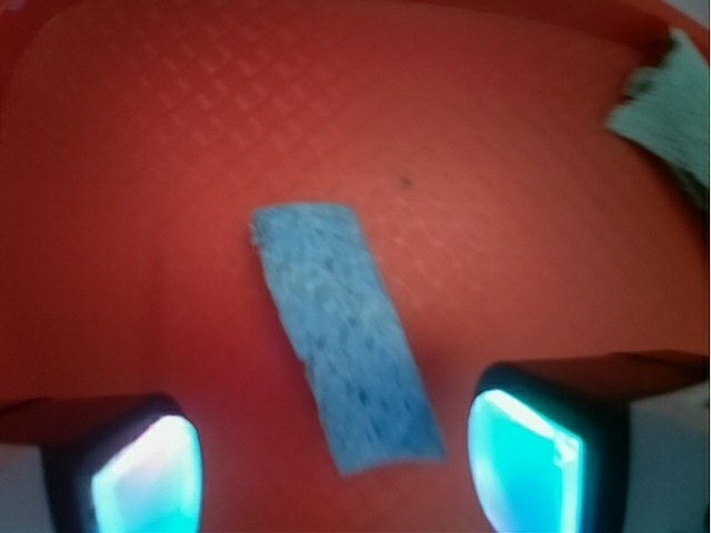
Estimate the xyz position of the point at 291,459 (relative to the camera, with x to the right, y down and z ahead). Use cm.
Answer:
(-1.2, 5.1, 9.8)

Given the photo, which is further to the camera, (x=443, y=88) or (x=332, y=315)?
(x=443, y=88)

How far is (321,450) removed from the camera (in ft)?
0.322

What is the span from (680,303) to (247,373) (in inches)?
5.40

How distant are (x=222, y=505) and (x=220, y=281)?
0.061 metres

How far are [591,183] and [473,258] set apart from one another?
0.046 meters

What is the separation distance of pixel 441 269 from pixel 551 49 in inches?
3.17

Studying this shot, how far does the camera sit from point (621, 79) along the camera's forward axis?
11.1 centimetres

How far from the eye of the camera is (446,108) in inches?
4.17

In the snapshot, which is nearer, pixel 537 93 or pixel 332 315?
pixel 332 315

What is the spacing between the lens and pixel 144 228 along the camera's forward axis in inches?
3.85

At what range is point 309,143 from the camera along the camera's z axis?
0.102m

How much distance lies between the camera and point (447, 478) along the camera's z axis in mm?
100

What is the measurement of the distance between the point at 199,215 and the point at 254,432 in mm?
60

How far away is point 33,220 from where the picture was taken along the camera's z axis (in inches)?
3.76

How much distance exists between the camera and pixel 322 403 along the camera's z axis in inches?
3.21

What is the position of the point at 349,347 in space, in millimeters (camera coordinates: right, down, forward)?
(3, 17, 82)

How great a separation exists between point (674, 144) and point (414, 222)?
85 mm

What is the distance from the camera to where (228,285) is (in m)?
0.099

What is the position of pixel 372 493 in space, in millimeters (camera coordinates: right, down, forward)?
(10, 61, 99)
